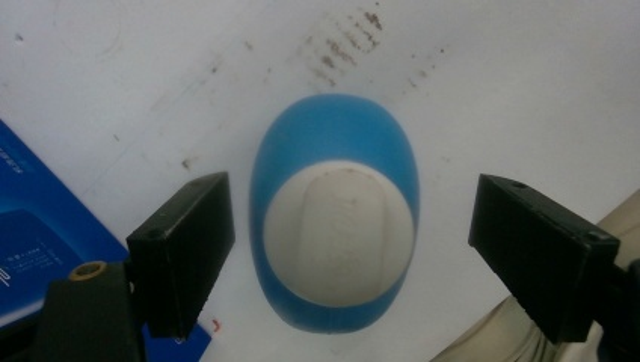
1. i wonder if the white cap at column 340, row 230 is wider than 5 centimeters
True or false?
False
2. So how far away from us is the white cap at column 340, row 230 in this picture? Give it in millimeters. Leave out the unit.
61
